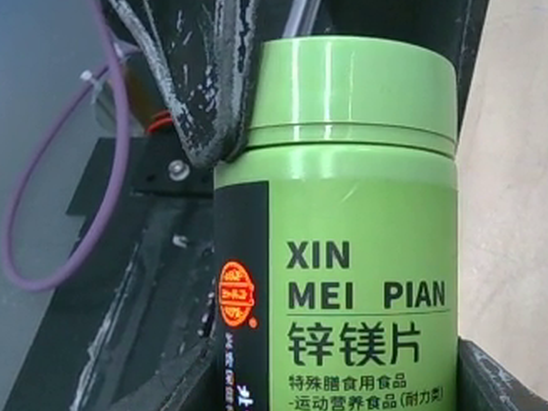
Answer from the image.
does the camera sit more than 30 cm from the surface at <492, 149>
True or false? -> true
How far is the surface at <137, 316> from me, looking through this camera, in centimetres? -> 39.3 cm
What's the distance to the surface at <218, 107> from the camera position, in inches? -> 4.6 in
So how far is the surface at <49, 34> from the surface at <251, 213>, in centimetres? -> 53.0 cm
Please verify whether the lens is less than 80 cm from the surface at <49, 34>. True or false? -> true
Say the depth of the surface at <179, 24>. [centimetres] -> 12.4 cm
